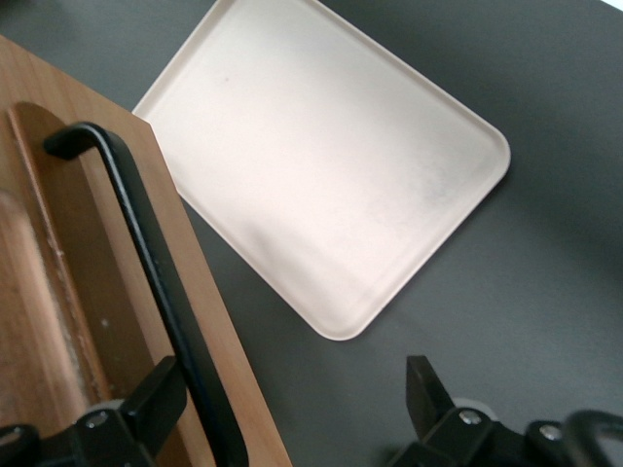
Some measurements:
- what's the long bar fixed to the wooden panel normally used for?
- gripping and pulling
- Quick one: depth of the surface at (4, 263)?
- roughly 0.136m
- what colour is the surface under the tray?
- dark grey
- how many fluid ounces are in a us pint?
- there are 16 us fluid ounces in a us pint.
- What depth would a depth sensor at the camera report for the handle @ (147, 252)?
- roughly 0.148m
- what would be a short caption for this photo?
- white tray beside a wooden panel with a handle
